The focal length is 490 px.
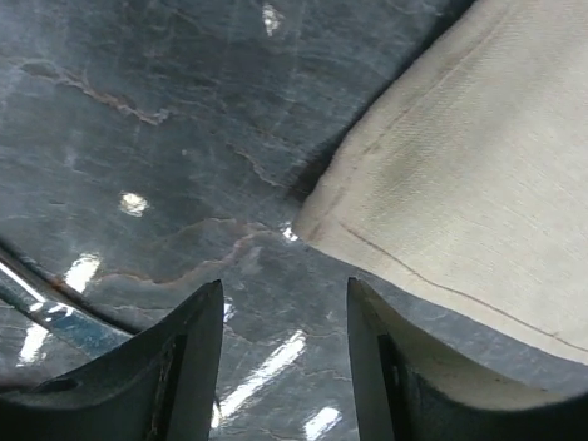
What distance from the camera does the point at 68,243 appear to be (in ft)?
0.477

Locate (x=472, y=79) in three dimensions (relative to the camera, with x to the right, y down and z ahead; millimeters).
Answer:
(53, -42, 148)

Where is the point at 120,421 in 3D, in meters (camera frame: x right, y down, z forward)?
(-0.022, 0.025, 0.061)

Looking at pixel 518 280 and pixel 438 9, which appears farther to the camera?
pixel 518 280

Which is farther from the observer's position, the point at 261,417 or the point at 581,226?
the point at 261,417

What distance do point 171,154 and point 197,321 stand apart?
5.1cm

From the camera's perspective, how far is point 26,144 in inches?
4.87

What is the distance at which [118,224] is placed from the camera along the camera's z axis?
0.146 metres

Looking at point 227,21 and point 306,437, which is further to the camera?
point 306,437

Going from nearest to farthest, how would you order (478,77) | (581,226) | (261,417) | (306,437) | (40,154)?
(40,154) < (478,77) < (581,226) < (261,417) < (306,437)

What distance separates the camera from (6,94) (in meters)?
0.115

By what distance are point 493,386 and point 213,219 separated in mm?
101

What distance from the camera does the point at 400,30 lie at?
0.132 m

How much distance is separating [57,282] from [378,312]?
10.2cm

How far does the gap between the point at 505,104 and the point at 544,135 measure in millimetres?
24

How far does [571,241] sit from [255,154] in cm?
15.3

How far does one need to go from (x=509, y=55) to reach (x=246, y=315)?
4.92 inches

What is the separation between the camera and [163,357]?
88 mm

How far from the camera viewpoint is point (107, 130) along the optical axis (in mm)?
127

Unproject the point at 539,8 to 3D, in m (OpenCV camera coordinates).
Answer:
(0.069, -0.060, 0.139)

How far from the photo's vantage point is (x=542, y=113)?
16.4cm

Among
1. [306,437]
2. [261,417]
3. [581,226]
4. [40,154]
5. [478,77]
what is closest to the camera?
[40,154]

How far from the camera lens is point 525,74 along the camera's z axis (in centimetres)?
15.2
